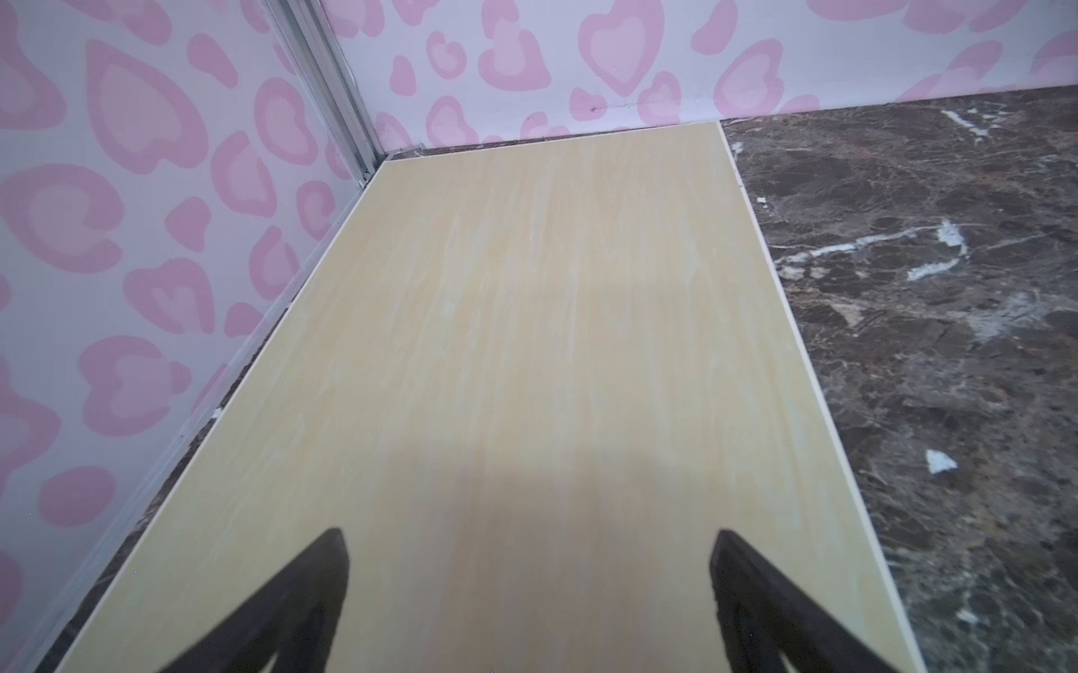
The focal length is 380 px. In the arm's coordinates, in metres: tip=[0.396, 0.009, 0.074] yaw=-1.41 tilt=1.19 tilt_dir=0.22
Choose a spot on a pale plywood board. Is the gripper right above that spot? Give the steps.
Pale plywood board: pixel (529, 393)
Spot straight below the gripper: (551, 590)
Gap right in the image ≈ -0.008 m
Gap up in the image ≈ 0.078 m
Image right, in the arm's axes = (cos(yaw), sin(yaw)) = (cos(-1.41), sin(-1.41)) = (0.160, -0.987)
Image up, in the arm's axes = (-sin(yaw), cos(yaw)) = (0.987, 0.160)
Move = gap right × image right + gap up × image up = -0.008 × (0.160, -0.987) + 0.078 × (0.987, 0.160) = (0.076, 0.020) m
Target = tip + move = (0.396, 0.009) + (0.076, 0.020) = (0.472, 0.029) m
Length of the move = √(0.076² + 0.020²) = 0.079 m
Lined up (within 0.02 m)? 0.079 ≥ 0.02, so no
